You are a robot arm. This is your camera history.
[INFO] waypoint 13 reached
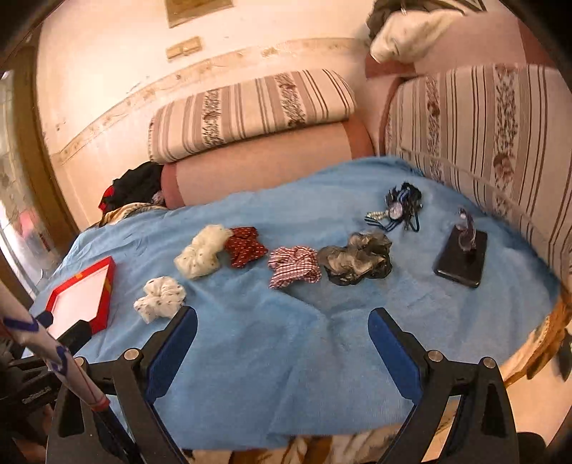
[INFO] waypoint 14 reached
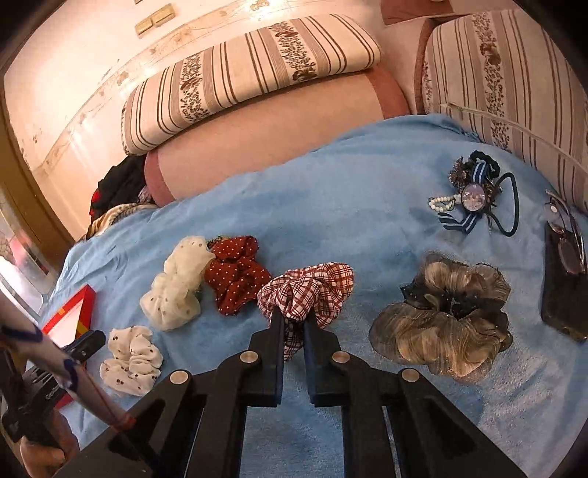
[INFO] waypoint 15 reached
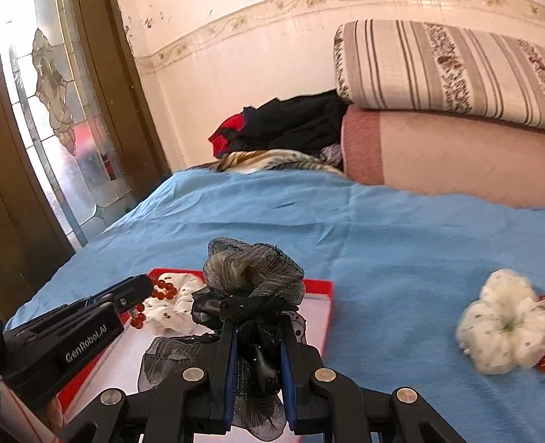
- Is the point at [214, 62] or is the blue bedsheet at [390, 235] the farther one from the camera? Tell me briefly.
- The point at [214, 62], I'd say.
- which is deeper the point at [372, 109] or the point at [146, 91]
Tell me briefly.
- the point at [146, 91]
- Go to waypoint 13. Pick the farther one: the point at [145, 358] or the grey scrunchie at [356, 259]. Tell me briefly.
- That would be the grey scrunchie at [356, 259].
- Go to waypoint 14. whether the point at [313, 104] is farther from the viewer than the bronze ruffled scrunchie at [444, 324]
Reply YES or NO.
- YES
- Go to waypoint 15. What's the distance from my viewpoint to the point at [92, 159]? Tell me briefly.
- 87.9 centimeters.
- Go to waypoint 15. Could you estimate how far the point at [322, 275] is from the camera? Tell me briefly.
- Around 34.8 centimeters.
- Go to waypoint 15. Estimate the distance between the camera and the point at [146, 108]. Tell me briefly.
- The camera is 105.7 centimeters from the point at [146, 108].
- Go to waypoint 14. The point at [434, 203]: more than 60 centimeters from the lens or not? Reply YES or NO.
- NO
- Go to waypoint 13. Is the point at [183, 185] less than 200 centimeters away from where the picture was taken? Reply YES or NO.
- YES
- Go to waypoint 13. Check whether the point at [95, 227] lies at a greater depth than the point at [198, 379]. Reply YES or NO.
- YES
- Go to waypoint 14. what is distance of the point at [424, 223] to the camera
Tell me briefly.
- Around 22.4 centimeters.
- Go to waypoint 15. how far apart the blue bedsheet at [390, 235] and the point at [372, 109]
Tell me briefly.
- The distance is about 34.8 centimeters.
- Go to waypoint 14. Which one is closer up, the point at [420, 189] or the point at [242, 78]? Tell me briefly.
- That would be the point at [420, 189].
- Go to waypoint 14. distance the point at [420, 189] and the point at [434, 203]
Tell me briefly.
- Best guess: 3.5 centimeters.
